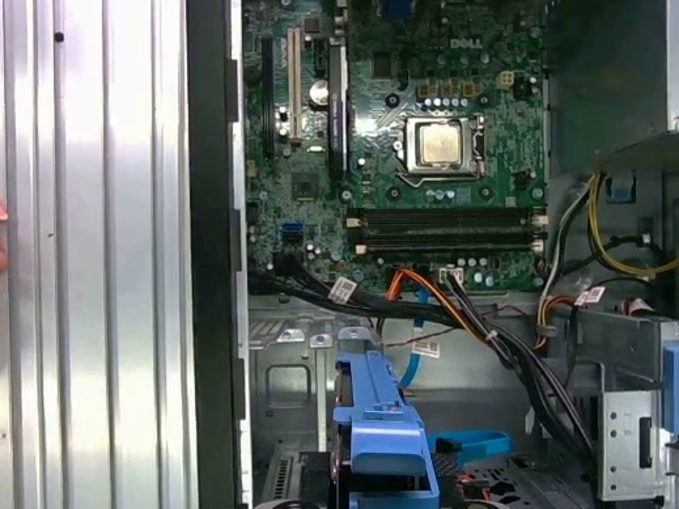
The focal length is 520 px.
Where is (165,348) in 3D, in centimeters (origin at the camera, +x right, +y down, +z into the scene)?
(-14.7, 8.0, 43.5)

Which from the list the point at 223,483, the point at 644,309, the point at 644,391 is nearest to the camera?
the point at 223,483

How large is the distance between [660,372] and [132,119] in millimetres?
426

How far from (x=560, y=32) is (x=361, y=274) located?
0.25m

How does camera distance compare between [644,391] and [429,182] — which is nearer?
[644,391]

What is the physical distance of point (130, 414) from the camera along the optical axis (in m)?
0.43

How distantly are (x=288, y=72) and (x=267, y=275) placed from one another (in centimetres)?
16.3

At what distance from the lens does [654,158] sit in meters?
0.37

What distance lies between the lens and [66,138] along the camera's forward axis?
1.440 feet

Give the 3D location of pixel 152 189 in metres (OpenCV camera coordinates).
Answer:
(-0.157, -0.055, 0.439)

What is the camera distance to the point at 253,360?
43.1cm

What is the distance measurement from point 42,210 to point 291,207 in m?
0.21

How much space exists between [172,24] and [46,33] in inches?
4.15

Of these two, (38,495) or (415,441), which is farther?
(38,495)

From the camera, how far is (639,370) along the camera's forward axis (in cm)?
30.4

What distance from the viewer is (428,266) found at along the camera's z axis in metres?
0.42

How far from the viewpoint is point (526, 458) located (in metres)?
0.44

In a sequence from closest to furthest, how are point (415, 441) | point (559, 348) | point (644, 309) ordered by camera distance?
point (415, 441), point (644, 309), point (559, 348)

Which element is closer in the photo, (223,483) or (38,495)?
(223,483)

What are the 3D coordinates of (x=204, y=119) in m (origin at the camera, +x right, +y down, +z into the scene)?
(-0.068, -0.068, 0.264)

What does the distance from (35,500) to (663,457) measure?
474mm

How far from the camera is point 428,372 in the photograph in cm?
44.4

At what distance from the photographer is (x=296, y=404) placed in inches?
17.00
